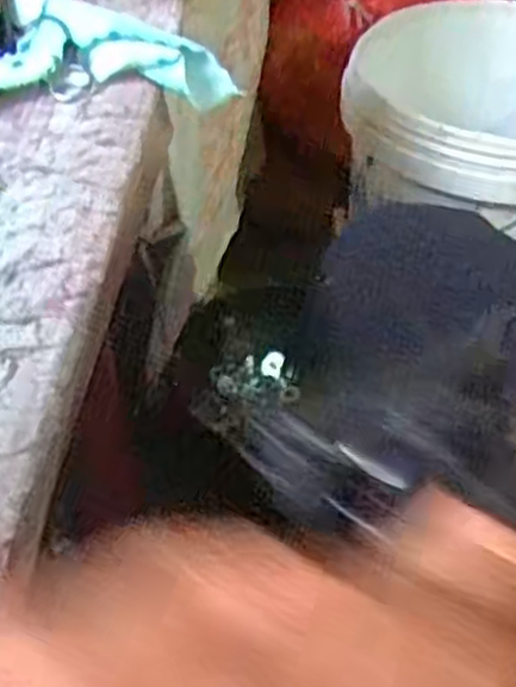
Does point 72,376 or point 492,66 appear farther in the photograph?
point 492,66

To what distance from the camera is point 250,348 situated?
2.880 feet

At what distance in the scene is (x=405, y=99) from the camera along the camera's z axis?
930mm

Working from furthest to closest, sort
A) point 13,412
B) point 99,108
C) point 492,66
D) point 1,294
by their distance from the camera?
1. point 492,66
2. point 99,108
3. point 1,294
4. point 13,412

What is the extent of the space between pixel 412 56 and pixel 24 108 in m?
0.549

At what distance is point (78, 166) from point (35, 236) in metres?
0.055

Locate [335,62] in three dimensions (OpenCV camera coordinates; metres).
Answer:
(0.088, -0.318, 0.946)

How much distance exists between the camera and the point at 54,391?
314 mm

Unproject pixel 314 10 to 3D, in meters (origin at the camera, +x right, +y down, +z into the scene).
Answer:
(0.060, -0.359, 0.898)

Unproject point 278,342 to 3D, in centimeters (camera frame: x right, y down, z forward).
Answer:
(2.1, -0.2, 87.4)

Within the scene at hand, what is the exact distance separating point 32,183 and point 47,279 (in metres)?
0.072

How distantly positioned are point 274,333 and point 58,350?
55.2 centimetres

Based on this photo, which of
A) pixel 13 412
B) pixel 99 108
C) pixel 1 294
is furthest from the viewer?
pixel 99 108

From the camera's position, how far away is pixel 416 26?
0.852 m

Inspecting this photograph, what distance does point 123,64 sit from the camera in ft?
1.516

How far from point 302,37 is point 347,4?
0.255 ft

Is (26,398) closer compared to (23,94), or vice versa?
(26,398)

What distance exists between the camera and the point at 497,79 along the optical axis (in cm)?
90.8

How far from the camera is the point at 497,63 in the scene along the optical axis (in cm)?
89.2

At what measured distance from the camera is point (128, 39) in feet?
1.511

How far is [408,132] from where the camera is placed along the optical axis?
71.5 cm

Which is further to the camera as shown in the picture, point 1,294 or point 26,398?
point 1,294

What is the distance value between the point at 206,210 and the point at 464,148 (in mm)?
223
